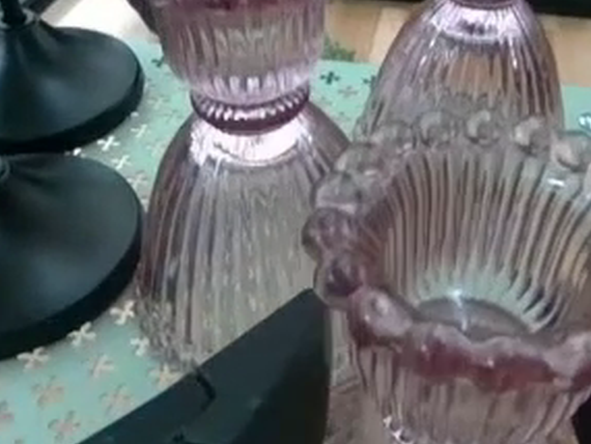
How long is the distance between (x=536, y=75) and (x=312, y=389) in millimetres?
128

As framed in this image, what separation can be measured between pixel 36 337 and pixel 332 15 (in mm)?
432

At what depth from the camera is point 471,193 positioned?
9.5 cm

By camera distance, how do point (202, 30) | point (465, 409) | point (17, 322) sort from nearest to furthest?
point (465, 409), point (202, 30), point (17, 322)

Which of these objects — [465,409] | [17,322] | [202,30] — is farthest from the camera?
[17,322]

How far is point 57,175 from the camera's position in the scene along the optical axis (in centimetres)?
18.4

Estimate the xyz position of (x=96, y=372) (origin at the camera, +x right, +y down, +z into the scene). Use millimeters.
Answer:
(-43, 33, 158)

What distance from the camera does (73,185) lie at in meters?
0.18

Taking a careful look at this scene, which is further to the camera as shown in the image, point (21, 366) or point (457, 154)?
point (21, 366)

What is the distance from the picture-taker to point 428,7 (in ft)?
0.61

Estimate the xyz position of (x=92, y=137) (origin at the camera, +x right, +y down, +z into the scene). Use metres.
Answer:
(-0.063, -0.027, 0.221)

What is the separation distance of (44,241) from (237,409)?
116mm

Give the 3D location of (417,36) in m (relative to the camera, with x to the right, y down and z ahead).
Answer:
(0.035, -0.053, 0.188)

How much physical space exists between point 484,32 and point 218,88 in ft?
0.28

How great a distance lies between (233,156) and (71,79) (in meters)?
0.11

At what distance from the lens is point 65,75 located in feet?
0.74

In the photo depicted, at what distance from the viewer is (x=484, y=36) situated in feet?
0.58

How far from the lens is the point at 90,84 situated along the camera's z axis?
22.6cm

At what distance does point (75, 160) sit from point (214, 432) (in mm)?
142

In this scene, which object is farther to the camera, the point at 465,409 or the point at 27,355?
the point at 27,355

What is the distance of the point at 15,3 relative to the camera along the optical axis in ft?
0.73

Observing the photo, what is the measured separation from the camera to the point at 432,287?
10.2 centimetres
